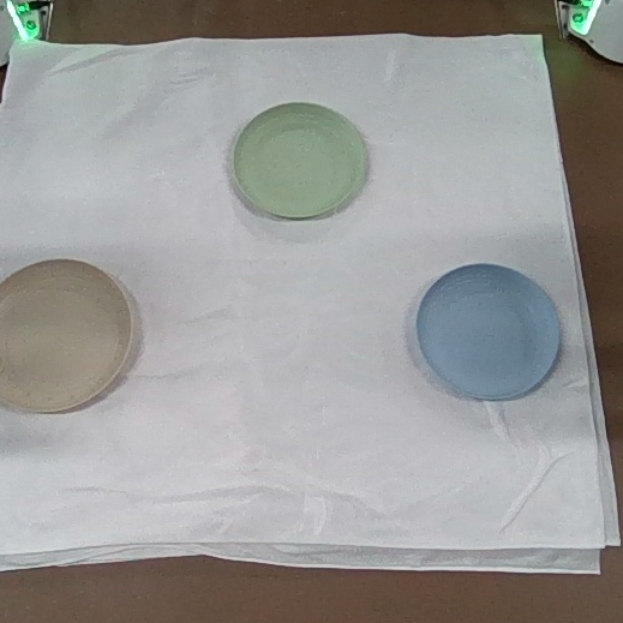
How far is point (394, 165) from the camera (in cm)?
120.9
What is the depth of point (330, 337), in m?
1.12
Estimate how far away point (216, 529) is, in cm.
100.8
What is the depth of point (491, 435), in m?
1.06
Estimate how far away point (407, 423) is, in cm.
107.1
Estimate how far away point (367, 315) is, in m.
1.13
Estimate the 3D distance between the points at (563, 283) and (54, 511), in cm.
78.4
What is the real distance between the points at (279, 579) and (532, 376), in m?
0.44
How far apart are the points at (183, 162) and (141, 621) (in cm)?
67.4
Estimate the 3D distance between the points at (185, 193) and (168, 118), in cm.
13.9
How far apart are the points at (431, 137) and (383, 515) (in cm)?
59.0
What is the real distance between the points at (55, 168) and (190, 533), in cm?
60.3
